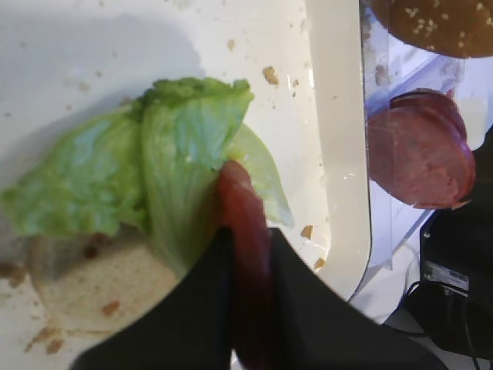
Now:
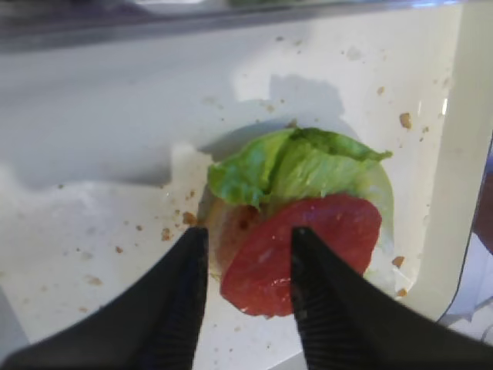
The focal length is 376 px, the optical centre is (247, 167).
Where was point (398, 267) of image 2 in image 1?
[309, 237]
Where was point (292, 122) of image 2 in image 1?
[124, 101]
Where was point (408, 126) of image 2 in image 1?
[275, 82]
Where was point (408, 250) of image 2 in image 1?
[314, 216]
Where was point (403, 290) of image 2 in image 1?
[320, 260]
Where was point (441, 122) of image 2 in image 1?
[310, 72]
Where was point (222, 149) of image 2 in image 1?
[25, 158]
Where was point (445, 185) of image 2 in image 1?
[332, 139]
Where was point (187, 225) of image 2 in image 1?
[7, 277]
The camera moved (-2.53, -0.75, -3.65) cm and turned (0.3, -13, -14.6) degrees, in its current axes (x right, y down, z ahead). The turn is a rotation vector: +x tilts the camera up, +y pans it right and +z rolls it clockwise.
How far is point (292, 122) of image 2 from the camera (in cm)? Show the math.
Same point in image 1: (124, 101)
Lens distortion: small
With the camera's turn undone = (124, 101) rotated by (-0.3, 13, 14.6) degrees = (232, 89)
Parallax in x = 232 - 292 = -60 px
Pixels from centre = 232 - 247 = -15 px
Depth = (focal length * move right - pixels from centre * move ahead) / parallax = (376 * (-2.53) - (-15) * (-3.65)) / (-60) = (-951.28 - 54.75) / (-60) = -1006.03 / (-60) = 16.8 cm
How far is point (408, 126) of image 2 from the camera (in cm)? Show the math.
Same point in image 1: (275, 82)
Lens distortion: small
With the camera's turn undone = (275, 82) rotated by (-0.3, 13, 14.6) degrees = (385, 101)
Parallax in y = 101 - 126 = -25 px
Pixels from centre = 101 - 167 = -66 px
Depth = (focal length * move down - pixels from centre * move ahead) / parallax = (376 * (-0.75) - (-66) * (-3.65)) / (-25) = (-282 - 240.9) / (-25) = -522.9 / (-25) = 20.9 cm
